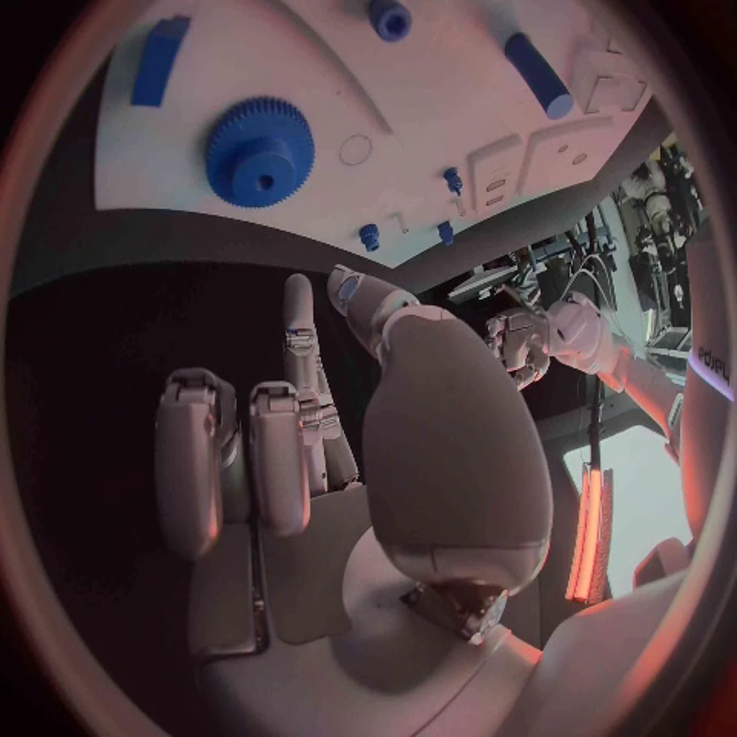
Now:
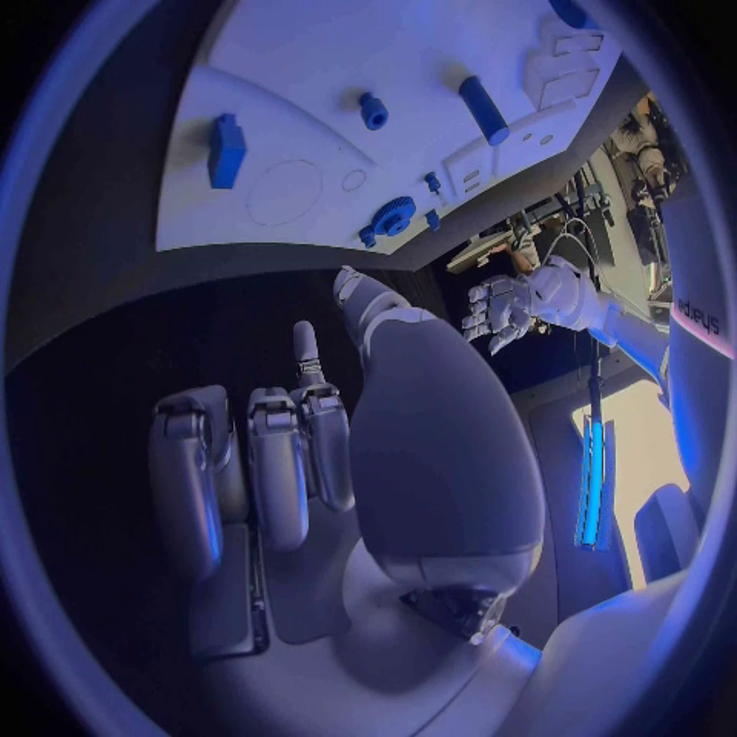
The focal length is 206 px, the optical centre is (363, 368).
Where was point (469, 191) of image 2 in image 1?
[490, 205]
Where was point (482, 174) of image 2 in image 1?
[508, 186]
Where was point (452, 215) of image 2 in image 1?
[467, 233]
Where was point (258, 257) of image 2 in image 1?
[228, 238]
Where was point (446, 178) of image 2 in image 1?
[468, 181]
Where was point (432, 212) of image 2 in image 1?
[445, 224]
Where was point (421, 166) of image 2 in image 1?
[443, 155]
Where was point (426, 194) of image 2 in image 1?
[443, 196]
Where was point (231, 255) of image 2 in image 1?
[190, 229]
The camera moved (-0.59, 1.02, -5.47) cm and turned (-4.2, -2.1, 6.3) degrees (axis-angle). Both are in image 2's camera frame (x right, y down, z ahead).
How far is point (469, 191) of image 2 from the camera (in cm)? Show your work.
Same point in image 1: (490, 205)
Lens distortion: too large to triangulate
Estimated depth ≈ 24.1 cm
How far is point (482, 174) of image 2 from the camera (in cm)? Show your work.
Same point in image 1: (508, 186)
Lens distortion: too large to triangulate
Estimated depth ≈ 20.4 cm
